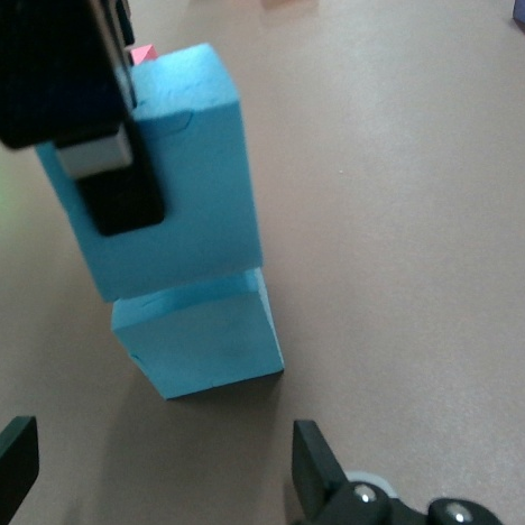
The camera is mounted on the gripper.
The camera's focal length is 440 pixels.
**In the direction the fingers point, how far is the block at (196, 337) ahead of the jaws in inches?**
0.9

**sideways and vertical correction to aim the gripper at the block at (196, 337) in inches?**
right: 0.4 / up: 1.1

